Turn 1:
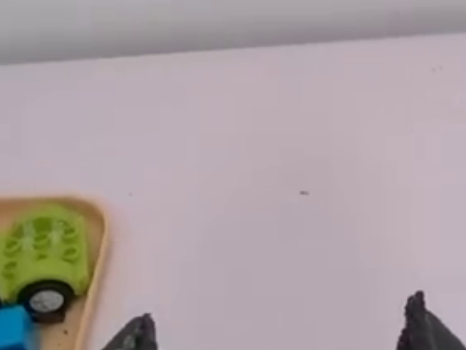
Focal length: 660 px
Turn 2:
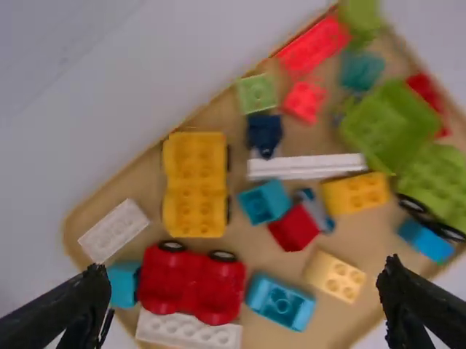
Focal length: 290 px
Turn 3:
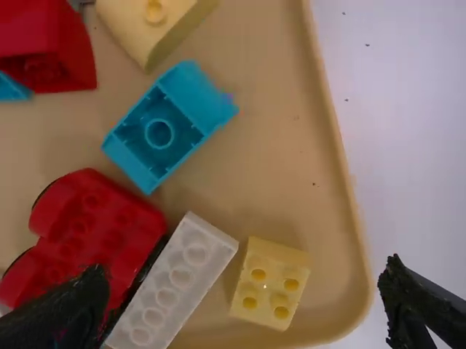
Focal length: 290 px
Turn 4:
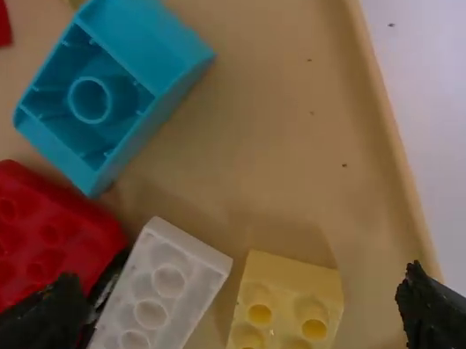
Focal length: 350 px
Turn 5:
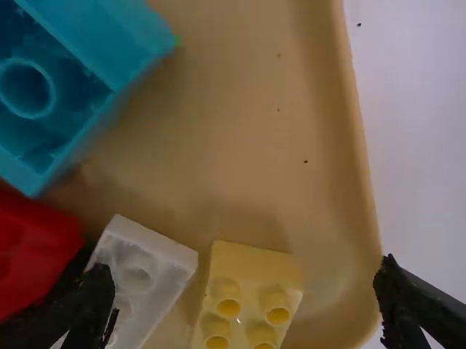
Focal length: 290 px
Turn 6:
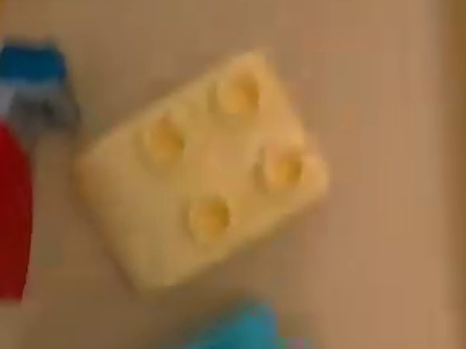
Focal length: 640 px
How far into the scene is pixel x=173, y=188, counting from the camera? 5.1 inches
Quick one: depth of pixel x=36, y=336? 5.9 inches
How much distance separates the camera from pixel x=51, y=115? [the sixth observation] 5.6 inches
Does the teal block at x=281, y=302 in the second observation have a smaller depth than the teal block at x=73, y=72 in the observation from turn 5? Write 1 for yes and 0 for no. 0
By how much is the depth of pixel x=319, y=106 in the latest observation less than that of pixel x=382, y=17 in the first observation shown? 16.3 inches
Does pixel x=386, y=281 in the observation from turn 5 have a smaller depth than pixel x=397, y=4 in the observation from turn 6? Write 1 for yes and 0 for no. 1
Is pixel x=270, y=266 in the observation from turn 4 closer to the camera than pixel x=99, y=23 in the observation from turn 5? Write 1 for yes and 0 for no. 0
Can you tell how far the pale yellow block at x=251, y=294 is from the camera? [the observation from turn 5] 3.8 inches
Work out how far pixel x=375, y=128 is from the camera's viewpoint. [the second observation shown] 10.2 inches
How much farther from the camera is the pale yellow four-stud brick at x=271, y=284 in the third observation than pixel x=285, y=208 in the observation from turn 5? 1.5 inches
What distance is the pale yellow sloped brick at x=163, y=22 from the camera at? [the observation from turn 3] 4.6 inches
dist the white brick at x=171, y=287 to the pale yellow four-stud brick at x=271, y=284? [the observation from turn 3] 2.1 inches
